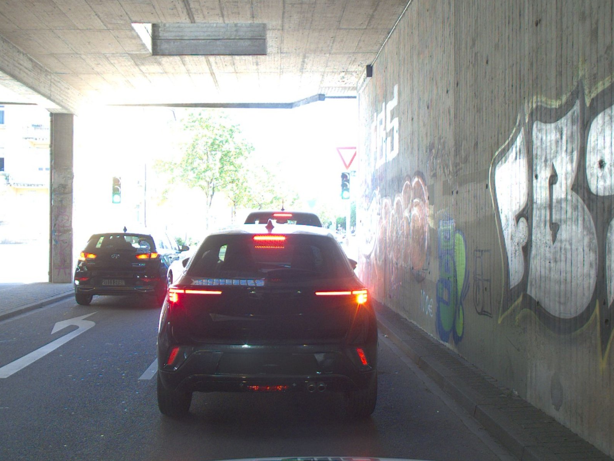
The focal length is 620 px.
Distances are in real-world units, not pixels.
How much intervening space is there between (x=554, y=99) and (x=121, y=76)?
37.1 feet

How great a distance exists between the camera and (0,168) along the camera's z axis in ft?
165

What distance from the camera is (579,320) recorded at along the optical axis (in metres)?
4.54

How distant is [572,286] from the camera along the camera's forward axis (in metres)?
4.61

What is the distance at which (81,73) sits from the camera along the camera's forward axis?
45.0 ft

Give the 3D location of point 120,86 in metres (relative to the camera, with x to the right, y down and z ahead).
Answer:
(-4.56, -3.36, 15.08)

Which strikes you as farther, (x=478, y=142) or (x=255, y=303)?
(x=478, y=142)

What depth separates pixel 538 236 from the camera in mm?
5272

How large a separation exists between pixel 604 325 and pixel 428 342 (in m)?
3.86

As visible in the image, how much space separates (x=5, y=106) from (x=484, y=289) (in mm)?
15247

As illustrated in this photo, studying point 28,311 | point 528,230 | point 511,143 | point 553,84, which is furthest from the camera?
point 28,311

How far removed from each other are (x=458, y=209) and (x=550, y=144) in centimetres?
241

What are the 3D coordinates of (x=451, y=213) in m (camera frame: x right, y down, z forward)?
(1.80, -0.21, 7.74)

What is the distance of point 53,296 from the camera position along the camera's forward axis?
12457 millimetres

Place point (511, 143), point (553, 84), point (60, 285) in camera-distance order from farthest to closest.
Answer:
point (60, 285) > point (511, 143) > point (553, 84)

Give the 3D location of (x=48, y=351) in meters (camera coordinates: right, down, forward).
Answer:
(-3.16, 1.41, 7.54)

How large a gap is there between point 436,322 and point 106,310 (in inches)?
240

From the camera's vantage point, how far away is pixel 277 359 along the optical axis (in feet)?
14.5

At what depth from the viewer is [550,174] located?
507cm

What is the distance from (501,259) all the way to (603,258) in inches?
73.2

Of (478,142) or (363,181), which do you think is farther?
(363,181)

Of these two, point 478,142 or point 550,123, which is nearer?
point 550,123

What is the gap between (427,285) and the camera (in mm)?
8883
